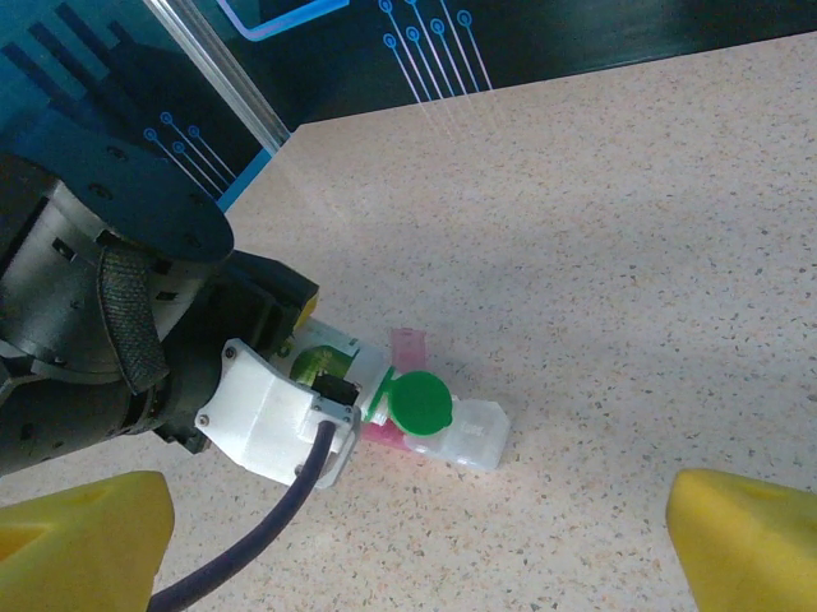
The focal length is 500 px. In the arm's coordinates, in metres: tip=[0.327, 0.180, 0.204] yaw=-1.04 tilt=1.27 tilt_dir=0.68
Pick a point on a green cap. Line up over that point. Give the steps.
Green cap: at (421, 404)
Where the gripper would land: below the picture
Offset right in the picture ≈ -0.063 m
Offset up in the picture ≈ 0.119 m
Picture right, in the arm's axes = (cos(yaw), sin(yaw)) = (cos(-1.04), sin(-1.04)) = (0.506, -0.862)
Picture up, in the arm's axes = (-sin(yaw), cos(yaw)) = (0.862, 0.506)
Move = offset right × picture right + offset up × picture up = -0.063 × (0.506, -0.862) + 0.119 × (0.862, 0.506) = (0.071, 0.115) m
New position = tip + move = (0.327, 0.180) + (0.071, 0.115) = (0.398, 0.295) m
Distance to move = √(0.071² + 0.115²) = 0.135 m
Lined up before the move (within 0.02 m)? 0.135 ≥ 0.02, so no
